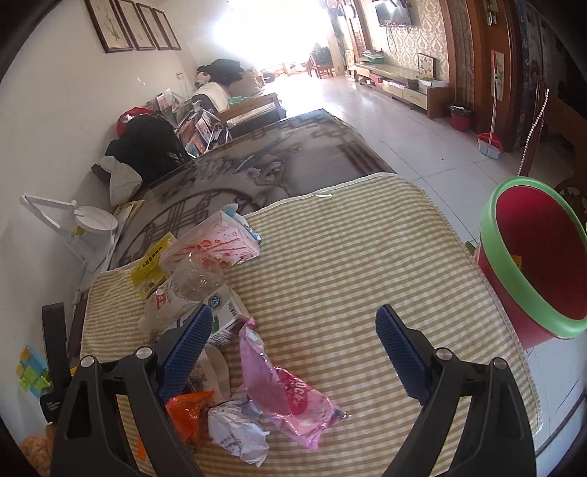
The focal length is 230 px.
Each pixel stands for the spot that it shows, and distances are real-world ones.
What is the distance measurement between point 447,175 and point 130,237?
1797 millimetres

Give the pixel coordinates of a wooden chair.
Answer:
(565, 122)

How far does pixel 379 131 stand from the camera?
184.4 centimetres

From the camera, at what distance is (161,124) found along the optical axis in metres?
0.725

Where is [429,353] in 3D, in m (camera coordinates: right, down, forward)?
(0.053, 0.041, 0.069)

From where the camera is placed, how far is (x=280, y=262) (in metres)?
0.303

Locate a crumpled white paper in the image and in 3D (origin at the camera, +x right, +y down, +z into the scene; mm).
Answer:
[237,428], at (-48, 155, 143)

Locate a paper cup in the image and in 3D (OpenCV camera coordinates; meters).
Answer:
(217, 371), at (-0.088, 0.143, 0.222)

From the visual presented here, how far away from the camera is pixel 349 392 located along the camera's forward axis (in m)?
0.184

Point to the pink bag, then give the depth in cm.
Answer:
[282, 388], 17.8 cm

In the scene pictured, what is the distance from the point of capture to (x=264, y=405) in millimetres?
167

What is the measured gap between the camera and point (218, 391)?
194mm

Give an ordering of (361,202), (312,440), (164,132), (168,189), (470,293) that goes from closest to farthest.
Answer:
(312,440) → (470,293) → (361,202) → (168,189) → (164,132)

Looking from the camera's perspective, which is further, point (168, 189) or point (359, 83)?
point (359, 83)

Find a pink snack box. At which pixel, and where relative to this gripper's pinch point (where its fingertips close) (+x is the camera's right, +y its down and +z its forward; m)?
(217,241), offset (-0.097, -0.044, 0.142)

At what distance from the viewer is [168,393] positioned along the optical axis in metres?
0.061

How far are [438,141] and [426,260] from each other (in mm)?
1969

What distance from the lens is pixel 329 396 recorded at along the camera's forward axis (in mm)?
187

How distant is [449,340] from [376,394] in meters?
0.093

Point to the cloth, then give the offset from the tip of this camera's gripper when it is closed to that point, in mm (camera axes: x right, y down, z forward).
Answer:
(349, 257), offset (68, -25, 148)

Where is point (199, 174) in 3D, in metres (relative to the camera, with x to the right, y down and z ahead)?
(-0.259, -0.202, 0.565)

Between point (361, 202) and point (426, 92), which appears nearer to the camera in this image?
point (361, 202)

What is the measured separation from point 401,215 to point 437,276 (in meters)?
0.103
